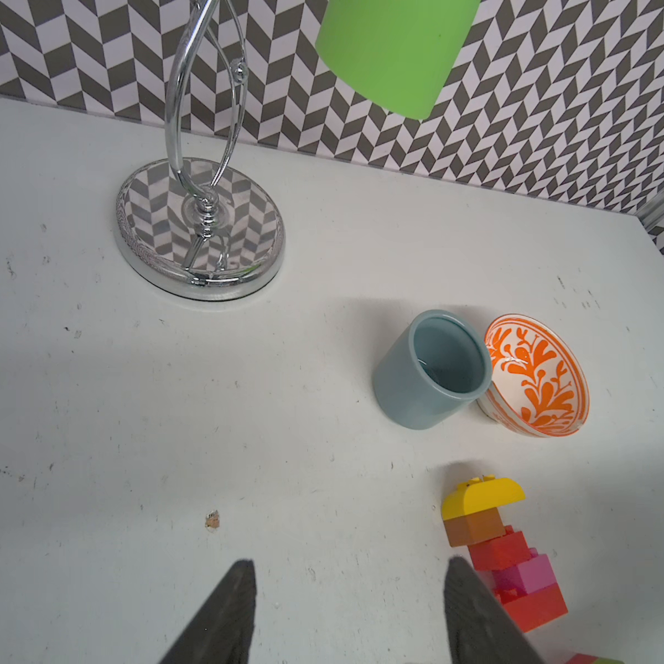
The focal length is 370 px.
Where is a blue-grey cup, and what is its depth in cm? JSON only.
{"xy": [423, 390], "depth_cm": 28.2}
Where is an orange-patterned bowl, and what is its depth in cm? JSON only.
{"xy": [537, 402], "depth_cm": 37.6}
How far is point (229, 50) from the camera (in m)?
0.362
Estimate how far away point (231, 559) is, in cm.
24.6
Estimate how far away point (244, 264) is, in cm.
32.6
